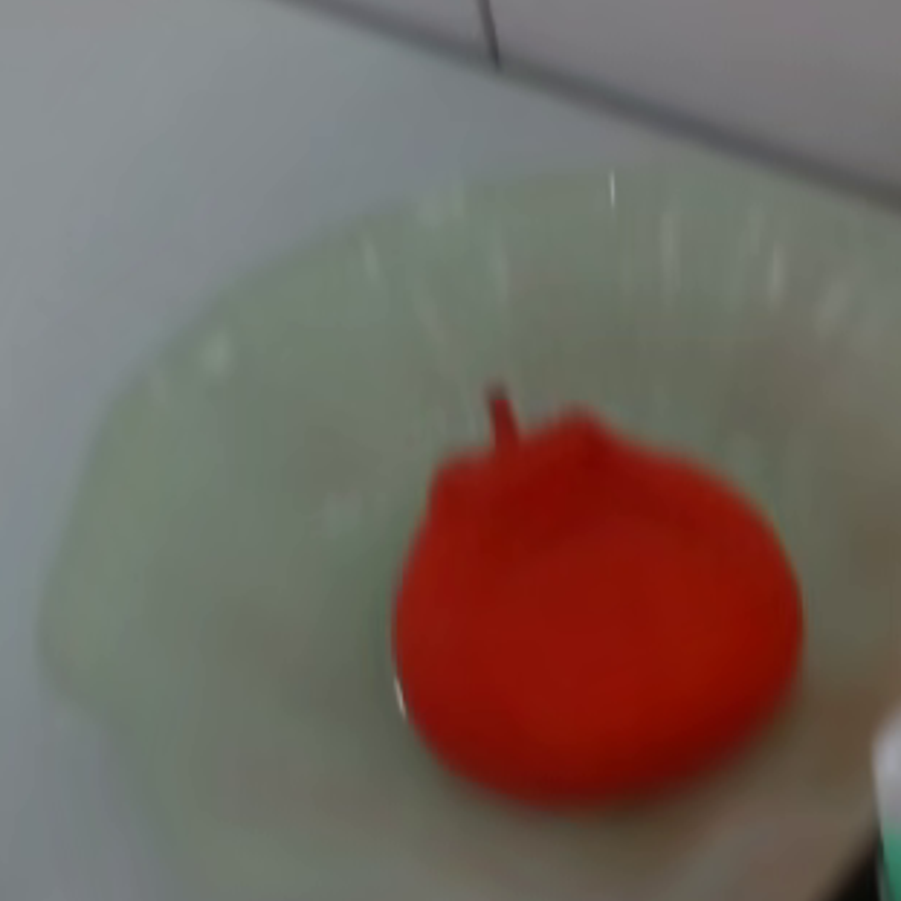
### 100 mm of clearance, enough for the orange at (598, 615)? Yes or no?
yes

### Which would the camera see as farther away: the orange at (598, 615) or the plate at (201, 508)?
the plate

